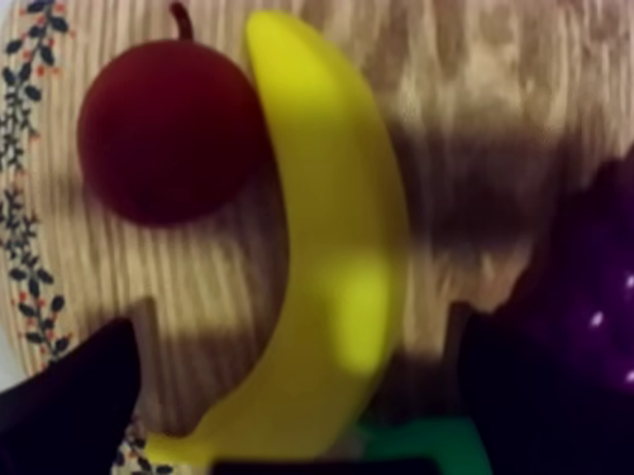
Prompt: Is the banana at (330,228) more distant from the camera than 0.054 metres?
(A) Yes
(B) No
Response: A

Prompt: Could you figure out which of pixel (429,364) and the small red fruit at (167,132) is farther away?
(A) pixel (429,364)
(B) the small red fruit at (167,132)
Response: A

